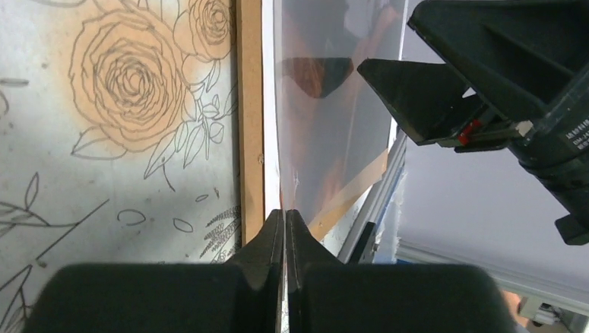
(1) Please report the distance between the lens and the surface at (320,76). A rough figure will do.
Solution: 204mm.
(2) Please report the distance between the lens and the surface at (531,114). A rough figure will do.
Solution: 155mm.
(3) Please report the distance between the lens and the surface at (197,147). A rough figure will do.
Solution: 126mm.
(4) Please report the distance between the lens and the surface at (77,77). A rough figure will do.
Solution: 83mm.
